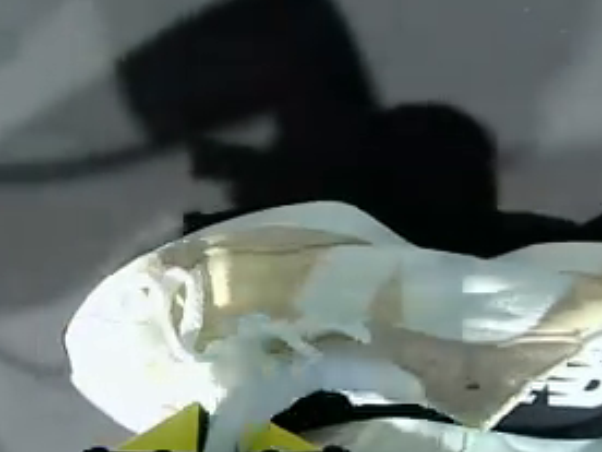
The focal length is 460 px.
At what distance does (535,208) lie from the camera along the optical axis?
18.6 cm

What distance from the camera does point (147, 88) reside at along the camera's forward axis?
0.687 ft

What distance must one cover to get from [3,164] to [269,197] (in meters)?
0.17

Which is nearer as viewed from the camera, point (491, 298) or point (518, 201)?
point (491, 298)

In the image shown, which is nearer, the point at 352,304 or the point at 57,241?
the point at 352,304

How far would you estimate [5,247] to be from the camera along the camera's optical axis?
24.5cm

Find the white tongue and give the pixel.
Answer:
[308, 374]

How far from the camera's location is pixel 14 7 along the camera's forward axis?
214mm

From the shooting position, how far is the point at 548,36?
171 millimetres

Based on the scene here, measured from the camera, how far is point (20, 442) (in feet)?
0.91

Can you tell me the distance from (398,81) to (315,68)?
3.6cm

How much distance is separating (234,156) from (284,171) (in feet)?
0.08

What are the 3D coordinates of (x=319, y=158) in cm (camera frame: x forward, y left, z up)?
(20.1, -0.8, 2.9)

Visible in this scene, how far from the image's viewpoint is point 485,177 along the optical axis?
0.19 metres

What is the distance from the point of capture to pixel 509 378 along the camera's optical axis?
124 millimetres

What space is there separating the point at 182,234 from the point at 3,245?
0.13 m

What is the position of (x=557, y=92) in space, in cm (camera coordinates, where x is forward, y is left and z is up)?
(17.5, -11.4, 5.8)

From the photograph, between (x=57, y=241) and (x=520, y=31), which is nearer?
(x=520, y=31)
